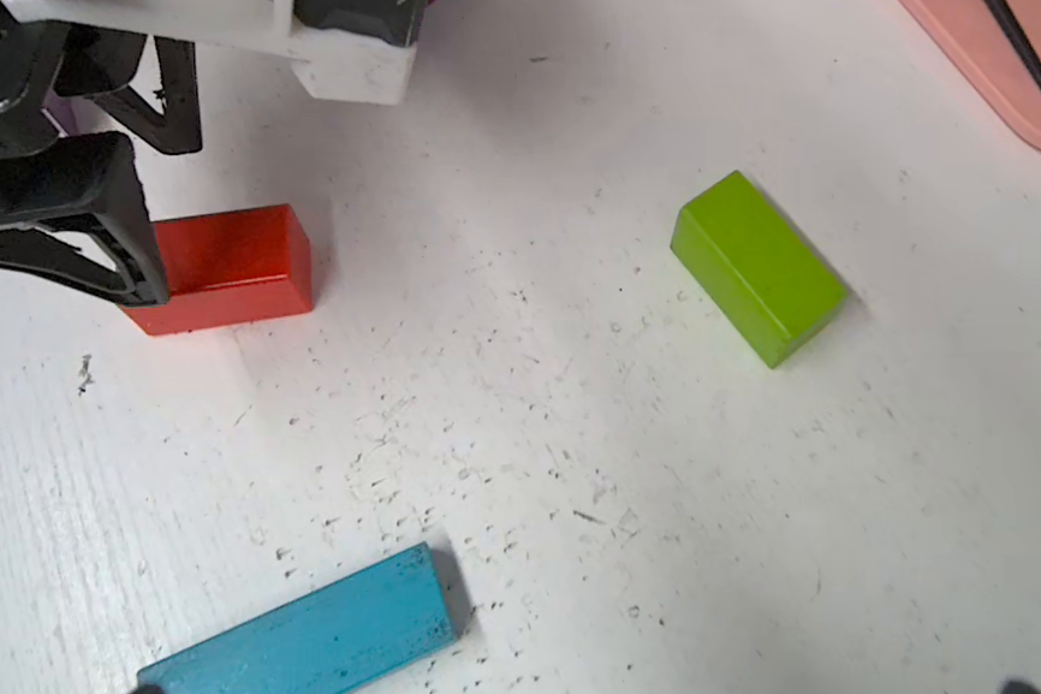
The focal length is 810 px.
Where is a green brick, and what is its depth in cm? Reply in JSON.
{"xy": [757, 270], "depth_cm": 28.9}
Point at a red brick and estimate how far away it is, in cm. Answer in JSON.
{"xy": [235, 270], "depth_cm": 28.1}
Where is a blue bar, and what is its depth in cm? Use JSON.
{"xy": [299, 656], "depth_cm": 24.3}
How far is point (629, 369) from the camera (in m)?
0.302
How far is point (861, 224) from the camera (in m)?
0.334
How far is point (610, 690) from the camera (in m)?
0.256
